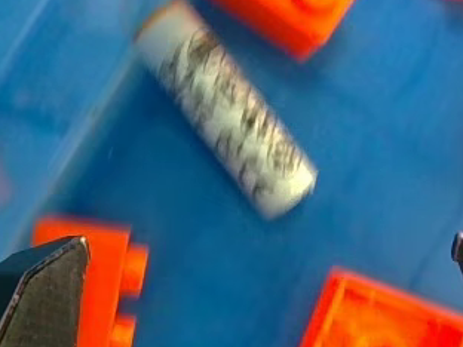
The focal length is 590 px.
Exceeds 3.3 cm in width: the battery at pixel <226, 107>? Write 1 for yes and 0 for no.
0
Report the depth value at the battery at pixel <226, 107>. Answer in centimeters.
12.2 cm
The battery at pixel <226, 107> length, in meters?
0.050 m
